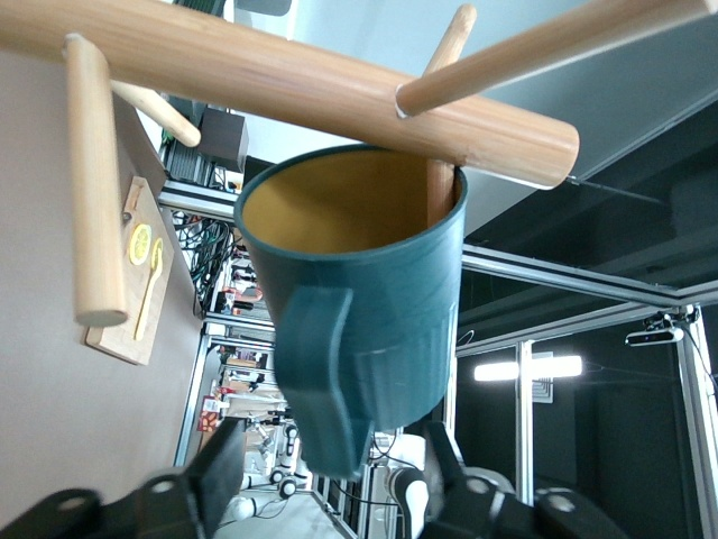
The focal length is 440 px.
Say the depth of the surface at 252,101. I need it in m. Close to 0.134 m.
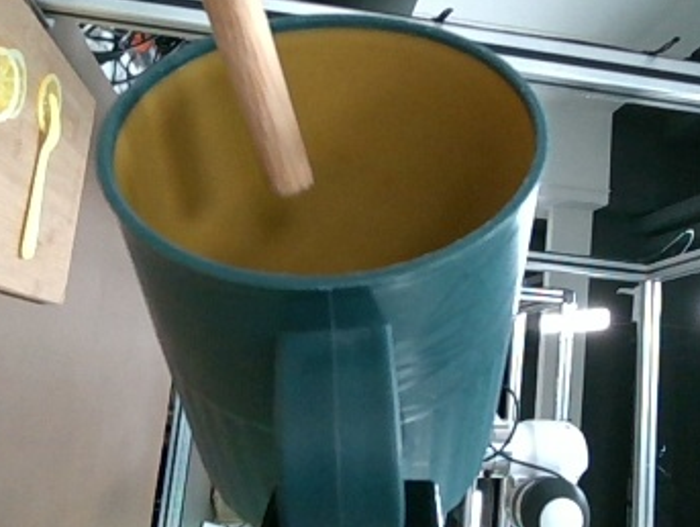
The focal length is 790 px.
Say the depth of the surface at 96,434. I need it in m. Close to 1.220 m.
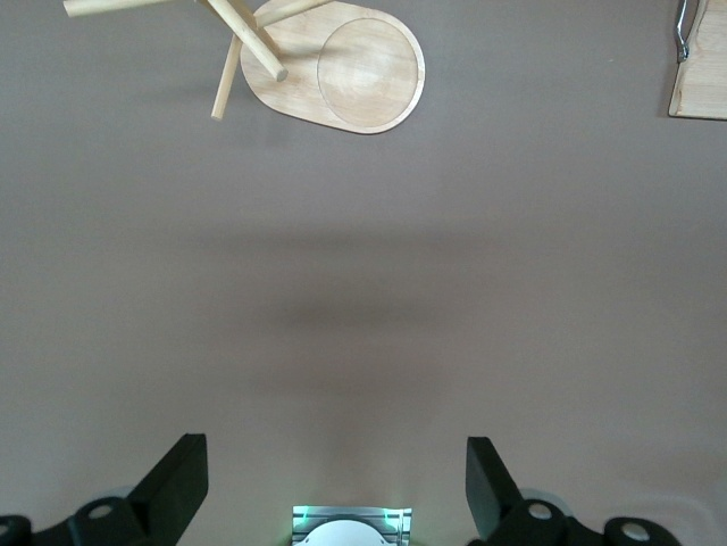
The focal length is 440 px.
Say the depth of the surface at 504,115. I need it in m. Close to 0.541 m.
